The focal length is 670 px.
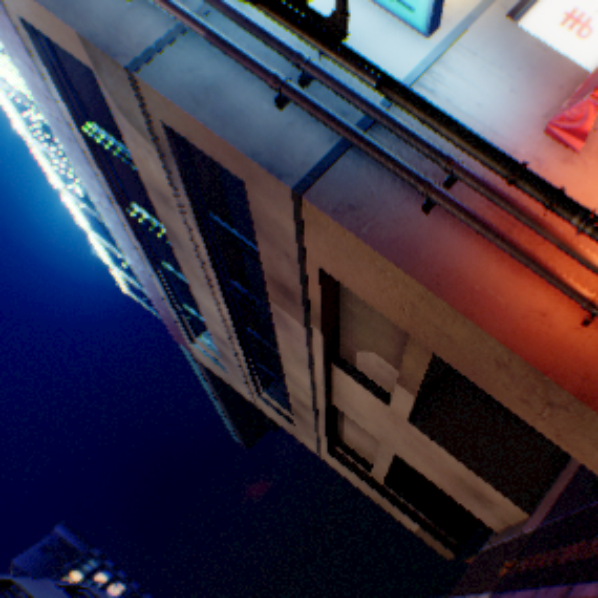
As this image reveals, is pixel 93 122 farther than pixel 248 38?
Yes

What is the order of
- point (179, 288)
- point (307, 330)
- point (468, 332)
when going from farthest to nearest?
point (179, 288)
point (307, 330)
point (468, 332)

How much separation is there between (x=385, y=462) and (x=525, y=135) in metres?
11.6

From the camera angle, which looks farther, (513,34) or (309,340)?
(309,340)

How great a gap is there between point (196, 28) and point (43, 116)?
23.2 feet

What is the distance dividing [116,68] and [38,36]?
2.47m

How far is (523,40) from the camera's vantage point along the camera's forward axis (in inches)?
400

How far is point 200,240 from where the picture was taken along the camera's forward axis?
1383 centimetres

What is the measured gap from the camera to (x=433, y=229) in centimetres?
883

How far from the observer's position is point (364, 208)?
9021 millimetres

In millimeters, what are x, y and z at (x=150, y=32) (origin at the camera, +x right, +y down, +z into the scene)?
(-2014, -3694, 10414)

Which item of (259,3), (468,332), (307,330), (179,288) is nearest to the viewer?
(259,3)

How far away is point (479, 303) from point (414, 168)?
7.00 ft

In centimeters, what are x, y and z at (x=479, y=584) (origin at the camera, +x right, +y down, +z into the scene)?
(371, 587, 1286)

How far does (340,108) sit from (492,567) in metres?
9.35

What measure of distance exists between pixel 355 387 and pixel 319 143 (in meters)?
6.94

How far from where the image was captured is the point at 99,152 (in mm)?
14628

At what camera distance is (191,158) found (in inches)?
465

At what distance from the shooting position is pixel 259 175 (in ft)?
31.4

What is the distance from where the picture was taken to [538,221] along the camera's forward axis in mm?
8404

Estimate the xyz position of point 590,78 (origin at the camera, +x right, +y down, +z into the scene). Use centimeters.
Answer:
(417, -310, 950)

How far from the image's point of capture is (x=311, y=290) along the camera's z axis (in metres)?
11.5

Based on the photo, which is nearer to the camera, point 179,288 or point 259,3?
point 259,3
